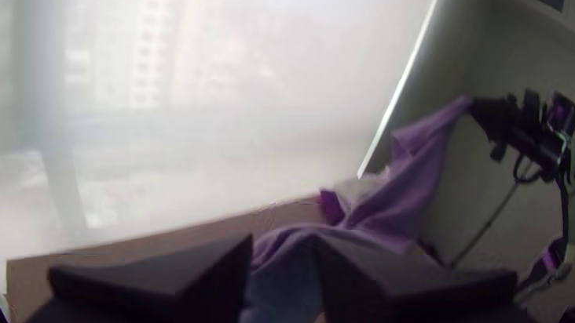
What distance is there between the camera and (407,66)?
3.494ft

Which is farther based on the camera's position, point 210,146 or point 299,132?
point 299,132

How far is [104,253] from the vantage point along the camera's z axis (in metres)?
0.497

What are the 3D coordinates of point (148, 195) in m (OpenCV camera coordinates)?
(-0.415, 0.099, 0.727)

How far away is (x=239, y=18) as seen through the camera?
1.907 feet

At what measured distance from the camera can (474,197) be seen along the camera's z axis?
5.190ft

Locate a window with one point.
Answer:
[199, 71]

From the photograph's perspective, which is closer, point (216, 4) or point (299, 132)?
point (216, 4)

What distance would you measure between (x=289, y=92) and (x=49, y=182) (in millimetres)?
741

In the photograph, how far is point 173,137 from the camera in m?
0.675

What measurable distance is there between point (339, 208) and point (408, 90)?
71.5 centimetres

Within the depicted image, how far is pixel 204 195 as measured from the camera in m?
0.864

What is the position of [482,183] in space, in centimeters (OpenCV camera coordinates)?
(135.7, 14.2, 152.3)

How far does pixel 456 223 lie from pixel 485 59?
1224 millimetres

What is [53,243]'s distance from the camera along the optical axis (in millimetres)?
582

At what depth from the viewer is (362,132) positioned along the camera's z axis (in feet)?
3.801

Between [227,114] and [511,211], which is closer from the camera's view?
[227,114]

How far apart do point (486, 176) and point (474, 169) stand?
0.373ft
